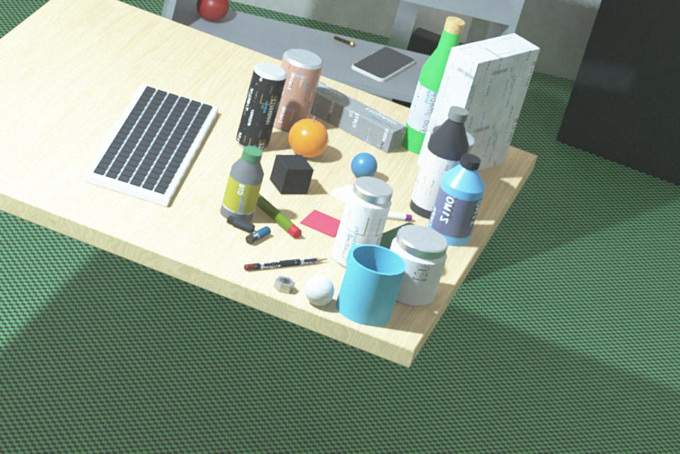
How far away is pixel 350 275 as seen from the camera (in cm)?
364.6

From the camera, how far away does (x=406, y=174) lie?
4.122 m

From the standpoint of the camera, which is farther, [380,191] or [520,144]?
[520,144]

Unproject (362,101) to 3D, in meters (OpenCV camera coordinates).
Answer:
(0.037, -0.210, 4.322)

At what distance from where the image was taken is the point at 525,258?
5.487 m

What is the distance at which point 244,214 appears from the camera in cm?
383.1

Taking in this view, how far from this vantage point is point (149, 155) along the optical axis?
3.916m

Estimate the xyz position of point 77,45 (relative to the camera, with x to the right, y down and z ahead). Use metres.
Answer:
(-0.432, -0.299, 4.235)

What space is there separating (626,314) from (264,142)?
1.542m

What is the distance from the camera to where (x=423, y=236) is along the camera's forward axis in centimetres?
373.5

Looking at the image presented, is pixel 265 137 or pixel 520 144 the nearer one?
pixel 265 137

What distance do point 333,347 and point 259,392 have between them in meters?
0.263

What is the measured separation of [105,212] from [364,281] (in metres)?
0.410

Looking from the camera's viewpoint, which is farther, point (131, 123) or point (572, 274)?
point (572, 274)

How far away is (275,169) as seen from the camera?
3964 mm

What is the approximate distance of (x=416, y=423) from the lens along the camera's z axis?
4.788 m

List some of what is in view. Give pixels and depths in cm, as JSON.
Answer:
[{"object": "jar", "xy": [363, 216], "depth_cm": 375.0}, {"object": "pencil", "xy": [282, 263], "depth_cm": 374.5}]

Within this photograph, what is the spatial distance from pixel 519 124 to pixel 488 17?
1.156 meters
